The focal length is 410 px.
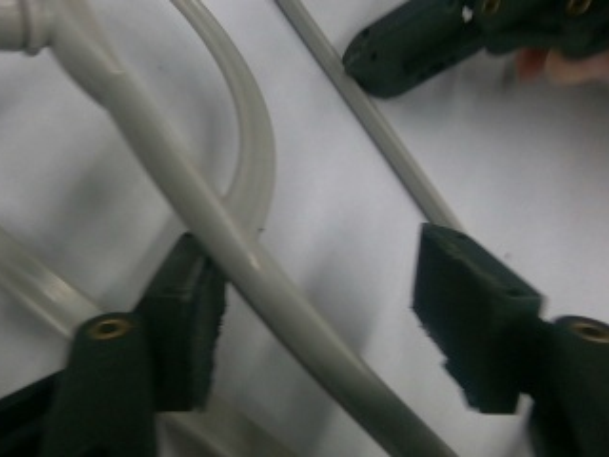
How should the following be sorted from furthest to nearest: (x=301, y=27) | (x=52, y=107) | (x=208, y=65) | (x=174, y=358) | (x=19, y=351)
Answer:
(x=301, y=27), (x=208, y=65), (x=52, y=107), (x=19, y=351), (x=174, y=358)

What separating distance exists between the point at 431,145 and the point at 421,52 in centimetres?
3.6

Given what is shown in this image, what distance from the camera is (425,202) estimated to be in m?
0.148

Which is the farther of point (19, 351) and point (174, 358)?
point (19, 351)

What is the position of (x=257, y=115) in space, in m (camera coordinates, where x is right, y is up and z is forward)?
(-0.016, 0.038, 0.137)

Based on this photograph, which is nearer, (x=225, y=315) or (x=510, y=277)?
(x=510, y=277)

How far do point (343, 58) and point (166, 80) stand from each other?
6.5 centimetres

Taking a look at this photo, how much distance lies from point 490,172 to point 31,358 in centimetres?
16.2

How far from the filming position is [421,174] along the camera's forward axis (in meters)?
0.153

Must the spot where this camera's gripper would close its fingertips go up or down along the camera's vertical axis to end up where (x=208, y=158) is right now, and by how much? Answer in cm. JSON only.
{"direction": "up", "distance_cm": 2.8}

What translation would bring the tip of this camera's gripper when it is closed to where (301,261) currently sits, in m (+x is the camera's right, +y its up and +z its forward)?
(-0.005, -0.003, 0.012)

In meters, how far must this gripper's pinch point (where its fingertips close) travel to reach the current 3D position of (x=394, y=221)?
0.040

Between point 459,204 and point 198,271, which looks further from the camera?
point 459,204

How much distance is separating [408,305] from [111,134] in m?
0.107

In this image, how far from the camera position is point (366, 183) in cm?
14.5

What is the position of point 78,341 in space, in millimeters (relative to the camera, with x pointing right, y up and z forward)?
(-34, -17, 60)

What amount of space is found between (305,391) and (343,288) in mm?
34

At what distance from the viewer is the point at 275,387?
0.109m

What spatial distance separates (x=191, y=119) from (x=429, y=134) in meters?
0.090

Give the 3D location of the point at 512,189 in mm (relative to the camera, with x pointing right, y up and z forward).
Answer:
(81, 15, 163)

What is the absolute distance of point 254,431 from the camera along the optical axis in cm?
8.9

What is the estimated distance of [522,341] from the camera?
0.228ft

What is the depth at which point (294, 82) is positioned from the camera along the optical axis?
0.155 metres

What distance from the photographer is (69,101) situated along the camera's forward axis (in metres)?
0.127

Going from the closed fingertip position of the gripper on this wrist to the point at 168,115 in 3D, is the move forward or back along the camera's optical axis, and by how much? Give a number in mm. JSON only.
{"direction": "forward", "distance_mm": 21}

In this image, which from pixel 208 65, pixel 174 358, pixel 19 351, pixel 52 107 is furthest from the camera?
pixel 208 65

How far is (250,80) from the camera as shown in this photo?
0.474ft
